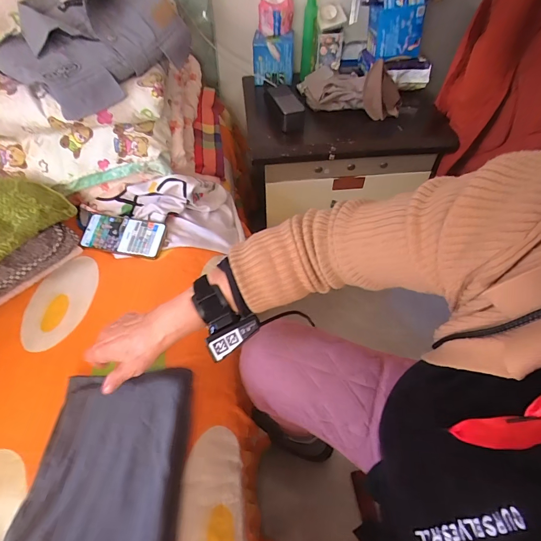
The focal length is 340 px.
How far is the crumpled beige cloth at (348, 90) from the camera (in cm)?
87.5
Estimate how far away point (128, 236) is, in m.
0.674
